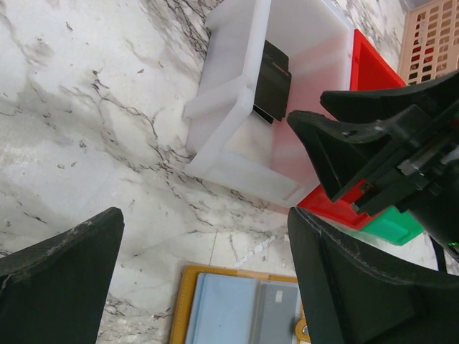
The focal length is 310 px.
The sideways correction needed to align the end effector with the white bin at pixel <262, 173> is 41 millimetres to the right.
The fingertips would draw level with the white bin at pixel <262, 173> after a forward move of 83 millimetres.
